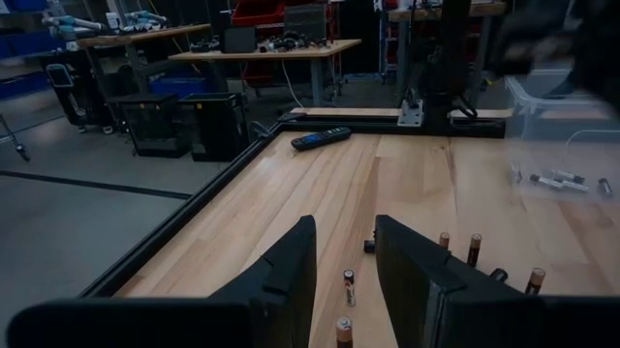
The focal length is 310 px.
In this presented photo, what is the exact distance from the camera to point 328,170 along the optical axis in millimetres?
592

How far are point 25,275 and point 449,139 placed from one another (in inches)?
83.13

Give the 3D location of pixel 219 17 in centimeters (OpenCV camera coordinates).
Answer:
(-107.0, -184.0, 360.1)

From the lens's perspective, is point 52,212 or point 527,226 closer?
point 527,226

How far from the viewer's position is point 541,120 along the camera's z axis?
398 mm

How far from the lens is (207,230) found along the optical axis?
1.529 feet

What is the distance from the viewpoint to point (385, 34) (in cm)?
337.5

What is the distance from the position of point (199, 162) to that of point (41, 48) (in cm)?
383.7

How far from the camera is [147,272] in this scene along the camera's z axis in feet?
1.31

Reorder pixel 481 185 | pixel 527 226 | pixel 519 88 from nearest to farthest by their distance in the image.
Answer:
pixel 527 226 < pixel 519 88 < pixel 481 185

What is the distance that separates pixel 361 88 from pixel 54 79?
3408 mm

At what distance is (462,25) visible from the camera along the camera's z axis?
0.56 metres

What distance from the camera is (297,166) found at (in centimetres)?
61.6

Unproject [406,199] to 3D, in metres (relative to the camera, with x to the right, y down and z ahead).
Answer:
(0.146, 0.036, 0.486)

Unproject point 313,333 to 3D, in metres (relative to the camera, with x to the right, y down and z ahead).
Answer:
(0.001, 0.154, 0.305)

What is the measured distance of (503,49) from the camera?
243 mm

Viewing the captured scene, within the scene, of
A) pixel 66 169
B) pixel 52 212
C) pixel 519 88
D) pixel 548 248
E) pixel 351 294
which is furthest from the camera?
pixel 66 169

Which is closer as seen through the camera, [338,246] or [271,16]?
[338,246]

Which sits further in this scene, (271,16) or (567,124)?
(271,16)

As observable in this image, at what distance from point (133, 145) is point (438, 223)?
11.129 ft

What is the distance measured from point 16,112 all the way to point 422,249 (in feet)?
19.75

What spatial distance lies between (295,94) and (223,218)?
306.6 cm

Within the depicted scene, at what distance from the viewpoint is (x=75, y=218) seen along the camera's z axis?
2051 millimetres
